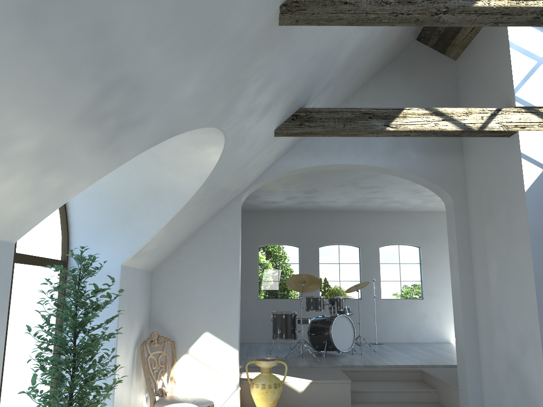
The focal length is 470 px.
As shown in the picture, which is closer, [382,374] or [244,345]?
[382,374]

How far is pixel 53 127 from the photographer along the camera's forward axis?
196 centimetres

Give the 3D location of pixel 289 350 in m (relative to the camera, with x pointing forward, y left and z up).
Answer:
(8.96, -0.34, -2.79)

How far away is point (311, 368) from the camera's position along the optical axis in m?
6.98

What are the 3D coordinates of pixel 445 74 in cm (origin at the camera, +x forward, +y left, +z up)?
(601, -222, 165)

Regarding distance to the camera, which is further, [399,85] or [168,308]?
[399,85]

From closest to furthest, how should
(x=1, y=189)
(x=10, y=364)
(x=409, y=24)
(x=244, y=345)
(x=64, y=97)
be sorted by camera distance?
(x=64, y=97), (x=1, y=189), (x=409, y=24), (x=10, y=364), (x=244, y=345)

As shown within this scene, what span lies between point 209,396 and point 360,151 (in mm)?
3361

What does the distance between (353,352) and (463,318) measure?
335 cm

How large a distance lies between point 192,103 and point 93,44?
40.3 inches

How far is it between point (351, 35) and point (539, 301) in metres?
2.88

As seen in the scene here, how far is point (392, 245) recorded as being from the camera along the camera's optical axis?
10861 mm

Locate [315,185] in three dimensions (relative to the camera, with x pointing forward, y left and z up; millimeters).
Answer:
(8364, -778, 316)

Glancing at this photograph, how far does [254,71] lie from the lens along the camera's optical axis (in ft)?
9.99

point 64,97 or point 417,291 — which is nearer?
point 64,97

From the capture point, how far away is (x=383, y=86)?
19.6ft

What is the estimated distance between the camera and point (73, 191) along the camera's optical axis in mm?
2531

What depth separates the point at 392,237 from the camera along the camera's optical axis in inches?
425

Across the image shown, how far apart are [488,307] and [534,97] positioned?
7.35 ft

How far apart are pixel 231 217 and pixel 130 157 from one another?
9.74 ft

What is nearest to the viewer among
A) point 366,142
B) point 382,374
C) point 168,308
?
point 168,308

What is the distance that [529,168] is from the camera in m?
4.45

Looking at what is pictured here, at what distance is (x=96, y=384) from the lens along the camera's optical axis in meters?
4.15
